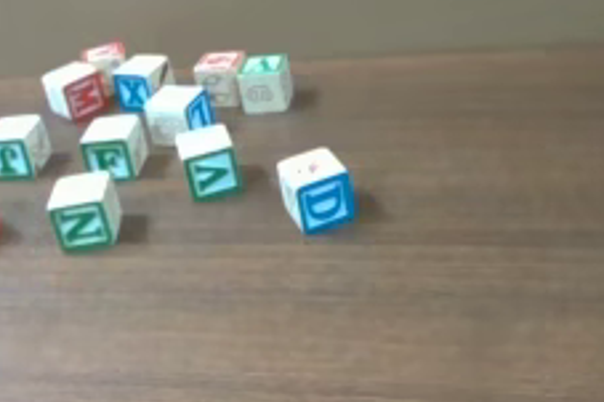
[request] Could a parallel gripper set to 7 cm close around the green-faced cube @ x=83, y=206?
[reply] yes
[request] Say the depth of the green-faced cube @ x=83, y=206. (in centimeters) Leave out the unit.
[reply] 45.8
